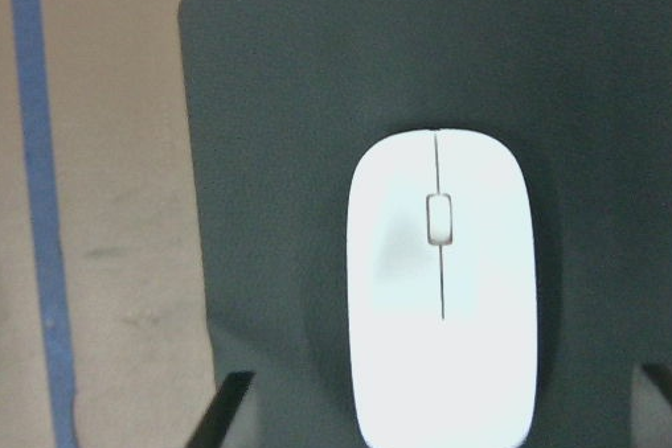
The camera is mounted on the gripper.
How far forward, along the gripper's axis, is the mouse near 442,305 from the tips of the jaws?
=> 2.9 cm.
